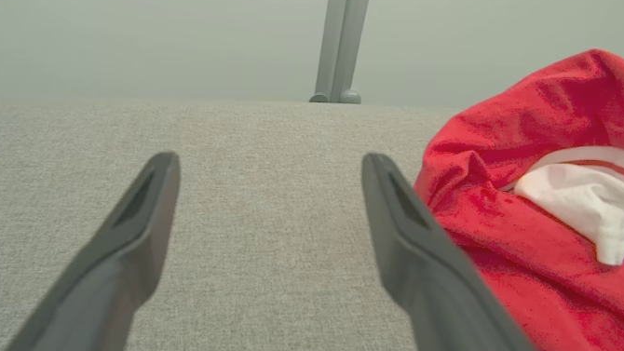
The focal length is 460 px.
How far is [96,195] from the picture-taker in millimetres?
280

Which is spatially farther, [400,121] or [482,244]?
[400,121]

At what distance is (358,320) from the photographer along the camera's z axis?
9.48 inches

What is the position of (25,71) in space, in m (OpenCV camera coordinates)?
(-0.413, -0.150, 0.603)

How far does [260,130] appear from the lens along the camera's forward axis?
38.0cm

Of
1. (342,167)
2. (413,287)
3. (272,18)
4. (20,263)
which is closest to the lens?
(413,287)

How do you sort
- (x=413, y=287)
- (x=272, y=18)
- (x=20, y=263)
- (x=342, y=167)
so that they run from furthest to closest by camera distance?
(x=272, y=18), (x=342, y=167), (x=20, y=263), (x=413, y=287)

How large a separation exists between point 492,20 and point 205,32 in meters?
0.426

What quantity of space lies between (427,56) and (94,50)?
1.626 ft

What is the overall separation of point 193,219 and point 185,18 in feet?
1.400

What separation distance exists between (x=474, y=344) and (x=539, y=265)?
18.8 cm

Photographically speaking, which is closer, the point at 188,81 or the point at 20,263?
the point at 20,263

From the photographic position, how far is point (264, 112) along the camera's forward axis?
412 mm

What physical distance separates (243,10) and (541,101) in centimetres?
46.5

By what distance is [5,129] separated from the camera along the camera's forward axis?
1.069 ft

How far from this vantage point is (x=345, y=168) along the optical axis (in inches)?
13.77

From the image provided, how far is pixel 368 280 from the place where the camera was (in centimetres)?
26.2

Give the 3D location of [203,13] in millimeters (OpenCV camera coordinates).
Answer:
(-150, -227, 610)

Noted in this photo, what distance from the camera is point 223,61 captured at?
25.90 inches

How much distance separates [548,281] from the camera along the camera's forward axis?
24.3cm

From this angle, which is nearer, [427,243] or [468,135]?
[427,243]

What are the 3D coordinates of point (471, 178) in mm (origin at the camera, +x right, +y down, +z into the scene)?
(86, 1, 260)

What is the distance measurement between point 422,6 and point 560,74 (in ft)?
1.458
